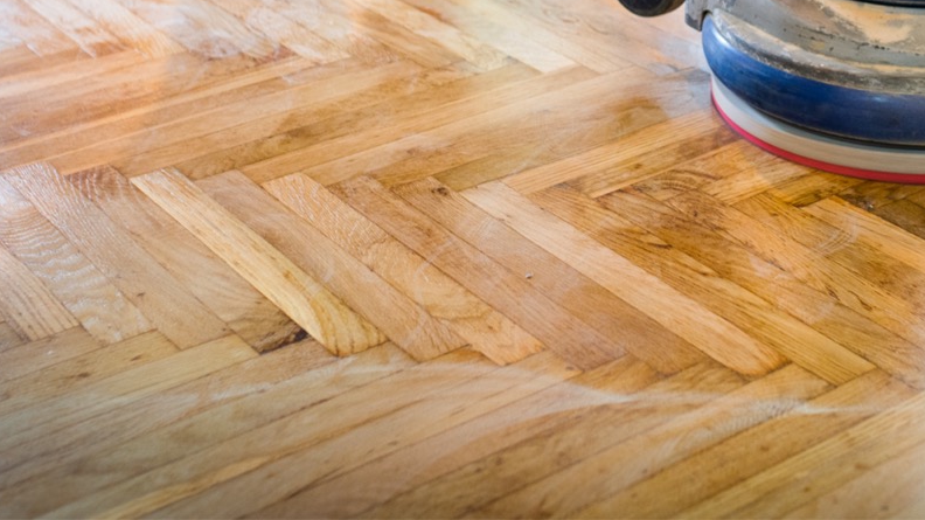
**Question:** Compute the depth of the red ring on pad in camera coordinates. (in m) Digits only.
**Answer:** 2.34

